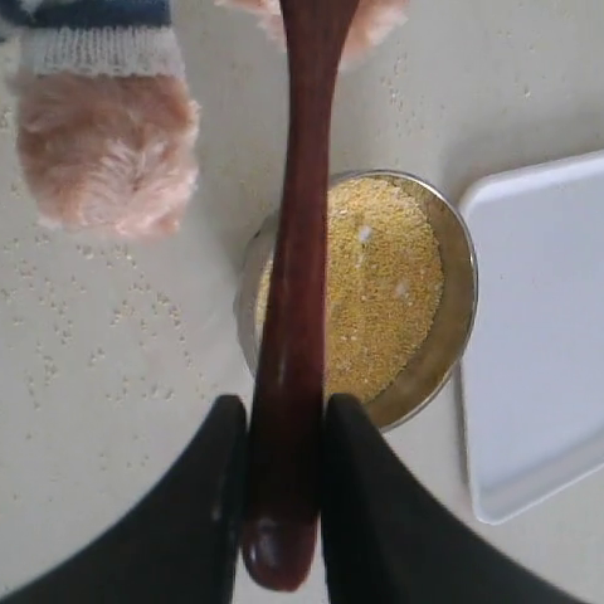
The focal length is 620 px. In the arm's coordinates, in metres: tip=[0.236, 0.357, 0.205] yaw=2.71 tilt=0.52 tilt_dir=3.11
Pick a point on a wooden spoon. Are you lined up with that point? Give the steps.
Wooden spoon: pixel (300, 238)
Spot straight below the gripper: (77, 276)
Error right in the image ≈ 0.001 m
Error up in the image ≈ 0.039 m
Image right, in the arm's axes = (cos(yaw), sin(yaw)) = (cos(2.71), sin(2.71)) = (-0.908, 0.418)
Image up, in the arm's axes = (-sin(yaw), cos(yaw)) = (-0.418, -0.908)
Move = error right × image right + error up × image up = 0.001 × (-0.908, 0.418) + 0.039 × (-0.418, -0.908) = (-0.017, -0.035) m
Goal = tip + move = (0.236, 0.357) + (-0.017, -0.035) = (0.219, 0.322) m
Length of the move = √((-0.017)² + (-0.035)²) = 0.039 m
Lined up (within 0.02 m)? 0.039 ≥ 0.02, so no
